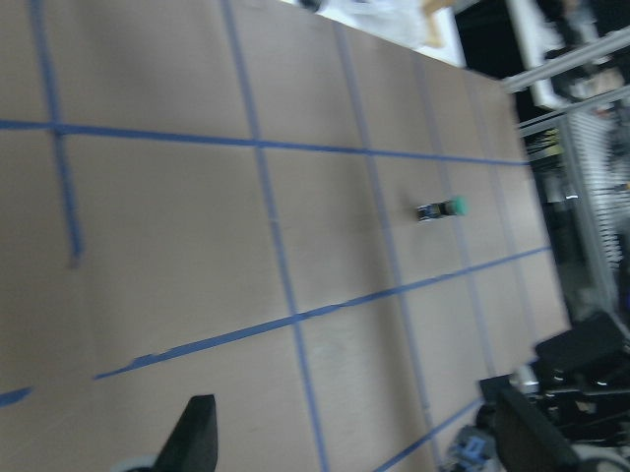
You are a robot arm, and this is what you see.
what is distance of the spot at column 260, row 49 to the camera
657mm
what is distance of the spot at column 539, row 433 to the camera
118mm
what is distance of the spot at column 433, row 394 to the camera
793mm
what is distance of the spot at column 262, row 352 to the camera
590mm
